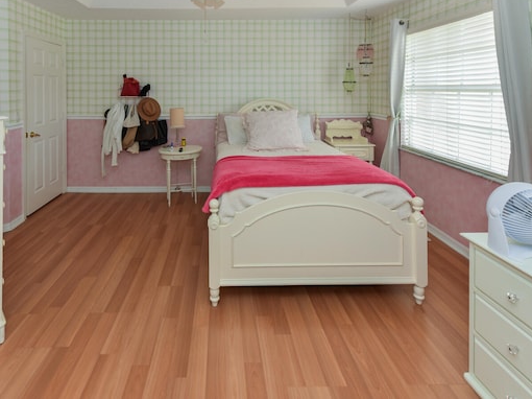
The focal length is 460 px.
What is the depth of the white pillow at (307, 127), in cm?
557.8
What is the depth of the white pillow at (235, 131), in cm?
549.8
